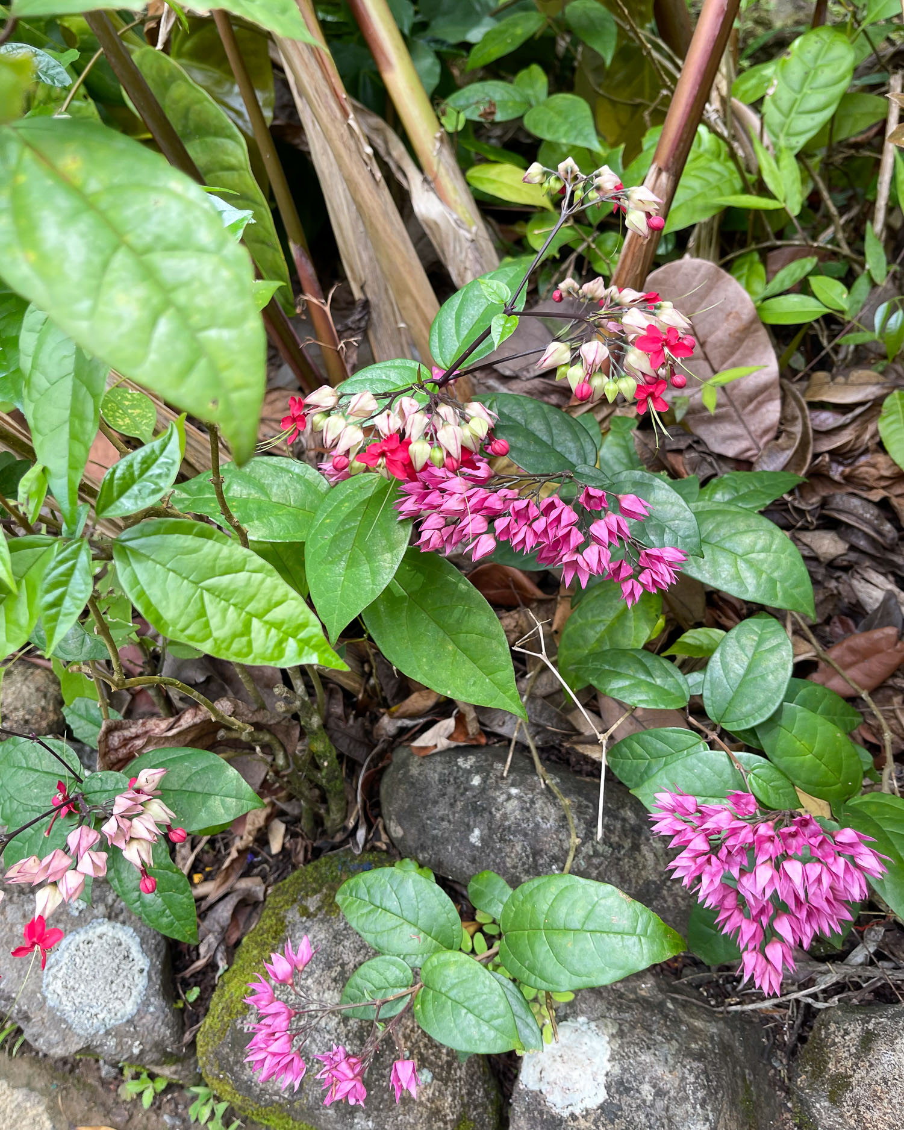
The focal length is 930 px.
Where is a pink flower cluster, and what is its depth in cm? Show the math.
Position in the image: (538, 528)
Endpoints: (402, 491), (680, 564)
Size in pixels = sqrt((680 - 402)^2 + (564 - 491)^2) = 287 px
Actual size: about 14.6 cm
Depth = focal length * actual size / size in pixels = 930 * 14.6 / 287 = 47.3 cm
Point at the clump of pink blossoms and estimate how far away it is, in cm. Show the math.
Position in the image: (765, 876)
Endpoints: (652, 812), (849, 921)
Size in pixels = sqrt((849 - 652)^2 + (921 - 812)^2) = 225 px
Actual size: about 11.3 cm
Depth = focal length * actual size / size in pixels = 930 * 11.3 / 225 = 46.7 cm
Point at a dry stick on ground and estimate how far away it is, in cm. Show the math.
Position in the image: (866, 699)
Endpoints: (795, 612), (900, 793)
Size in pixels = sqrt((900 - 795)^2 + (793 - 612)^2) = 209 px
Actual size: about 12.6 cm
Depth = focal length * actual size / size in pixels = 930 * 12.6 / 209 = 56.1 cm
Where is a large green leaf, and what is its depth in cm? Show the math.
Position in the image: (217, 158)
Endpoints: (152, 47), (294, 312)
Size in pixels = sqrt((294 - 152)^2 + (312 - 47)^2) = 301 px
Actual size: about 19.5 cm
Depth = focal length * actual size / size in pixels = 930 * 19.5 / 301 = 60.2 cm
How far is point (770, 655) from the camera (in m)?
0.531
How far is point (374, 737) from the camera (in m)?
0.656
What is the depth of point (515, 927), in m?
0.499
